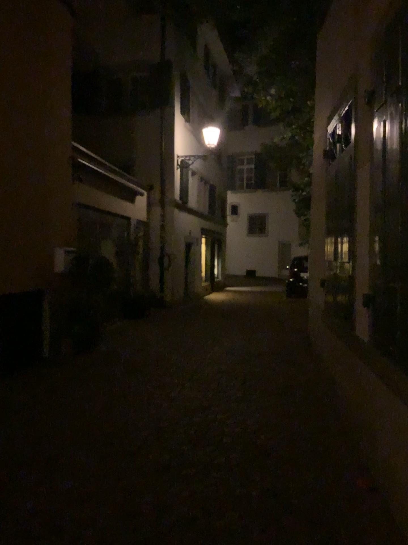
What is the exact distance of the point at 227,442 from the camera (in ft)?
12.1

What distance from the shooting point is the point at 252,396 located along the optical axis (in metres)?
4.84

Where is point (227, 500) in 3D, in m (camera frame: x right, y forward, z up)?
(0.15, 2.85, -1.46)

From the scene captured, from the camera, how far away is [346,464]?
3.29 m

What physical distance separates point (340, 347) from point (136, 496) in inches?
95.4

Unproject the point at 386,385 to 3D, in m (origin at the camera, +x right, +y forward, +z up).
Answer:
(1.24, 3.08, -0.80)

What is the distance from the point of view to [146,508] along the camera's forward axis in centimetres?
277

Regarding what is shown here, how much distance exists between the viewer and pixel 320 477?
10.2 feet

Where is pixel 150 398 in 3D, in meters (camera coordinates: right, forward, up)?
(-0.54, 4.75, -1.37)

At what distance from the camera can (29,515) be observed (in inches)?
105

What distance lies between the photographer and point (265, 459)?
3.38 m

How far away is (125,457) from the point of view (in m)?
3.41

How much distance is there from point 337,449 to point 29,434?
2.47 m

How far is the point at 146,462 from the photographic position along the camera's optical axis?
335cm
